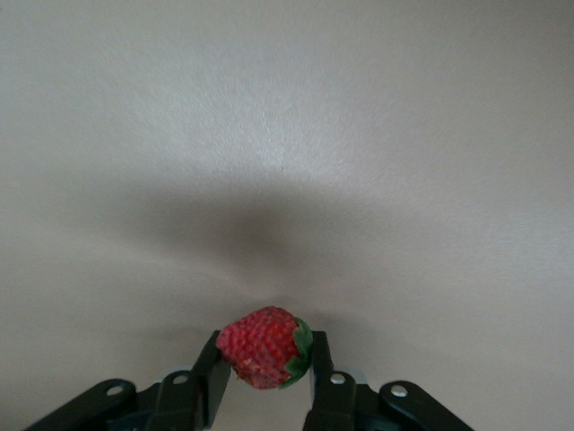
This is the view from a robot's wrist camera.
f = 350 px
The z-distance from the camera to point 146,338 is seventeen centimetres.
The 3D distance between point 31,342 and point 27,39 comes to fourteen centimetres.
Of the pair point 268,360 and point 560,144, the one farther out is point 560,144.
Point 31,342 has a depth from the camera of sixteen centimetres.
From the viewpoint of this photo, point 443,43 is sixteen centimetres away.
In this image, the depth of point 27,39 is roughly fifteen centimetres.
Point 82,262 is at a depth of sixteen centimetres.
